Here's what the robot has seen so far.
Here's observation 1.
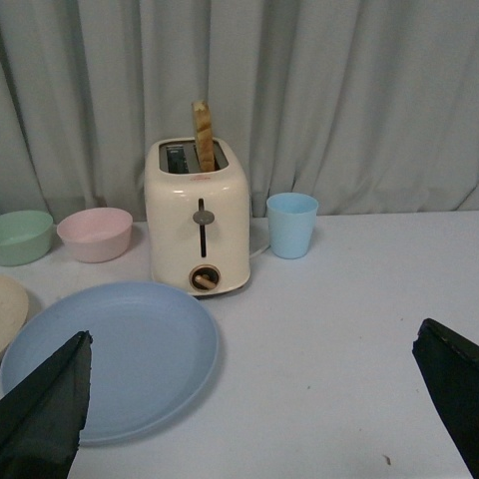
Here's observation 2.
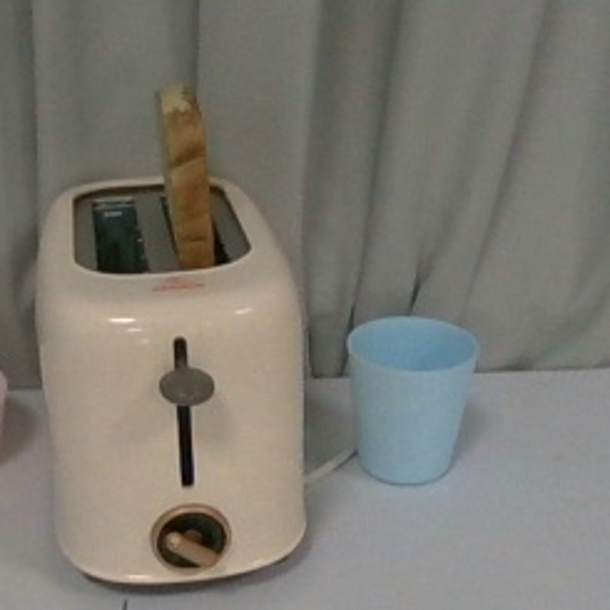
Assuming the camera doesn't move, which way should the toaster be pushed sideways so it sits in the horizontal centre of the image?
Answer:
right
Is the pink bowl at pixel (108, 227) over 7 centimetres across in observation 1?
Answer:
Yes
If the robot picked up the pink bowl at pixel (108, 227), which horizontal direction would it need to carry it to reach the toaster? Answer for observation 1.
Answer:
right
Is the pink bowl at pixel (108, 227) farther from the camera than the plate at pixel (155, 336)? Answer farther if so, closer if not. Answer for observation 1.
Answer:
farther
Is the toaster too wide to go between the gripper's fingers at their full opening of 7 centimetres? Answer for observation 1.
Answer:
Yes
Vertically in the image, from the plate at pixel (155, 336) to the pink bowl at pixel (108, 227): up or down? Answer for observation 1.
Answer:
up
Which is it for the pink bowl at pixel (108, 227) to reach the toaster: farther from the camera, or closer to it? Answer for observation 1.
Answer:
closer
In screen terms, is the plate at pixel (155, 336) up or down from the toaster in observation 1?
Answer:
down
